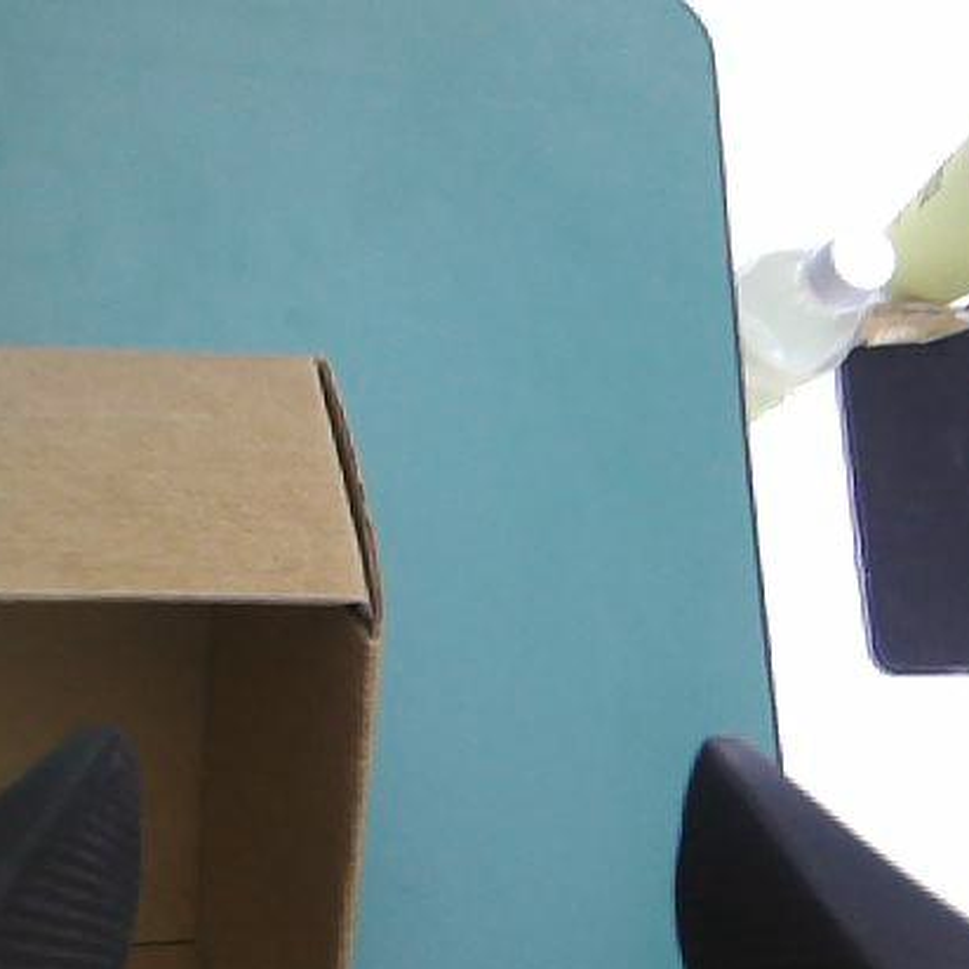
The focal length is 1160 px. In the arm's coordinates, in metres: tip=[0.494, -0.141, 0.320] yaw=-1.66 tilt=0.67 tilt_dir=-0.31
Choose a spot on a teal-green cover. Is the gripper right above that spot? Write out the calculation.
Teal-green cover: at (457, 198)
Where the gripper would land: (259, 836)
Gap right in the image ~ 0.060 m
Gap up in the image ~ 0.223 m
Image right, in the arm's axes = (cos(yaw), sin(yaw)) = (cos(-1.66), sin(-1.66)) = (-0.089, -0.996)
Image up, in the arm's axes = (-sin(yaw), cos(yaw)) = (0.996, -0.089)
Move = gap right * image right + gap up * image up = 0.060 * (-0.089, -0.996) + 0.223 * (0.996, -0.089) = (0.217, -0.080) m
New position = tip + move = (0.494, -0.141) + (0.217, -0.080) = (0.711, -0.221) m
Distance to move = sqrt(0.217**2 + (-0.080)**2) = 0.231 m
Lined up (within 0.02 m)? 0.231 >= 0.02, so no
